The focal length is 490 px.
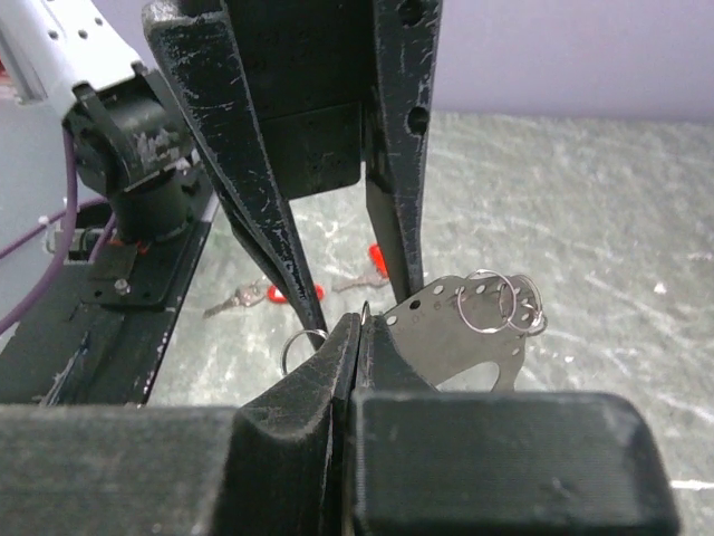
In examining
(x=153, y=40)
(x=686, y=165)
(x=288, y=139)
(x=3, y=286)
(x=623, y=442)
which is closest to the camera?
(x=623, y=442)

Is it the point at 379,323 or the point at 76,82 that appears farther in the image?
the point at 76,82

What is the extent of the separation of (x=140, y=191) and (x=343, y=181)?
274 millimetres

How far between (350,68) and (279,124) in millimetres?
32

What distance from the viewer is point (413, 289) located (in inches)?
6.68

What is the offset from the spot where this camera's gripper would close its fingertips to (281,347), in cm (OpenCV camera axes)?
(-6.3, 4.6, 24.2)

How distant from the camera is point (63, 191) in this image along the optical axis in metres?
0.525

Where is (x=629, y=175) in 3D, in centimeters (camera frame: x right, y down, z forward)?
(33.0, -11.1, 56.5)

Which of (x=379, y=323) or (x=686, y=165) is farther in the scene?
(x=686, y=165)

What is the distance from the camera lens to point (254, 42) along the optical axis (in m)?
0.145

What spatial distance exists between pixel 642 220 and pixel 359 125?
447 millimetres

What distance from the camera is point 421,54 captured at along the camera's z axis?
0.144 metres

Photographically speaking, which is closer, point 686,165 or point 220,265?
point 220,265

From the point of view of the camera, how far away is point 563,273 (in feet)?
1.477

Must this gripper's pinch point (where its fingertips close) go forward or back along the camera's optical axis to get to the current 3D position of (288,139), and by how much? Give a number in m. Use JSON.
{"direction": "forward", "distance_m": 0.032}

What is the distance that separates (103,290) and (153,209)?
0.081m

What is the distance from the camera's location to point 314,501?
0.186 ft

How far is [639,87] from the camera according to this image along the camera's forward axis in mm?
657

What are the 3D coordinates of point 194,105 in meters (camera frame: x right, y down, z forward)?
(-0.046, -0.046, 0.138)

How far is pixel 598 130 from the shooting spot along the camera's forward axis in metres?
0.642

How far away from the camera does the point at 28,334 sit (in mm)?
394

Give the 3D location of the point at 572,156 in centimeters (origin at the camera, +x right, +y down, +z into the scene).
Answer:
(27.2, -14.0, 59.2)

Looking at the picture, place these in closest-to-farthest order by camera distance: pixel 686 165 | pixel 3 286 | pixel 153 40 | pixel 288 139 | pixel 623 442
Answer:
pixel 623 442, pixel 153 40, pixel 288 139, pixel 3 286, pixel 686 165

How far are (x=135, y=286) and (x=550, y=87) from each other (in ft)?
1.919

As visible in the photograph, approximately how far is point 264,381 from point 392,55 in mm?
283

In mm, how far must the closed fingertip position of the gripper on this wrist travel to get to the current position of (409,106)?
71

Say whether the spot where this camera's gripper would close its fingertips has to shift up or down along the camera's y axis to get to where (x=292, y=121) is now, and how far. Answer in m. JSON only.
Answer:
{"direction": "up", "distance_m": 0.070}
